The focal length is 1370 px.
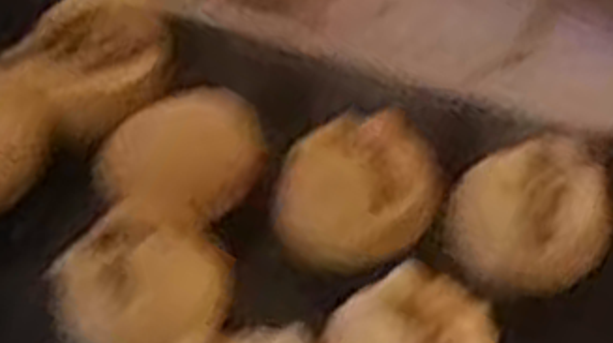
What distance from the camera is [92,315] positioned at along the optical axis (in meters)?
0.651

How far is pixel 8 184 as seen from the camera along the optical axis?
0.710 m

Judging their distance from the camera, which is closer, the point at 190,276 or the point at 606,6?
the point at 190,276

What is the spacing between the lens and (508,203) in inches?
26.33

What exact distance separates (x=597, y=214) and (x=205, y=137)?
20.2cm

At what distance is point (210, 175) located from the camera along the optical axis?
70.1 cm

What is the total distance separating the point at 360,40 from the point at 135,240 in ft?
0.665

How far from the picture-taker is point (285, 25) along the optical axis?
756 millimetres

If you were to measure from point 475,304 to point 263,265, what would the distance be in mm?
196

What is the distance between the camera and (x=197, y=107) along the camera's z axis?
70.8 centimetres

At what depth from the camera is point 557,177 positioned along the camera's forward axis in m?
0.681

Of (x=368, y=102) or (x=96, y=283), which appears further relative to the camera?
(x=368, y=102)

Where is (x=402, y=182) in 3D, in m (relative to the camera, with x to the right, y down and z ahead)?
(0.047, 0.006, 0.679)

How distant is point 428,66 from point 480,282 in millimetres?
154

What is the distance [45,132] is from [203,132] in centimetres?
8.3

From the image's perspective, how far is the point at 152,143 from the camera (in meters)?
0.707

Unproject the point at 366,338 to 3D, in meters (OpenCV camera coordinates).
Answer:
(0.027, 0.075, 0.619)

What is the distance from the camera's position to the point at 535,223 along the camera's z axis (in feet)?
2.185

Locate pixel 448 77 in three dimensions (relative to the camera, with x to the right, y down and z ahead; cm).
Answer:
(8.2, -5.4, 78.1)

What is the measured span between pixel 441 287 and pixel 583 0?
225mm
